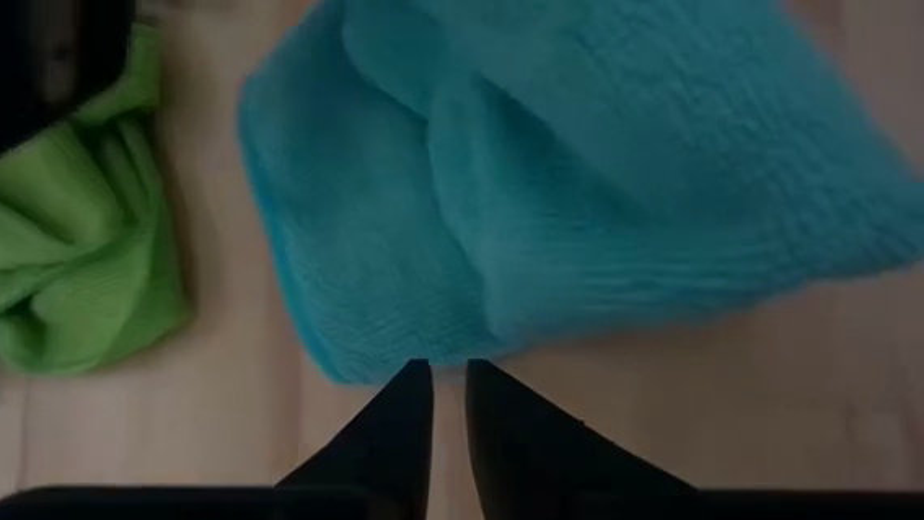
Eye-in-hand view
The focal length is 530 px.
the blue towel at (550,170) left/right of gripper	Right
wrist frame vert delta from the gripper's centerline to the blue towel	4.4 centimeters up
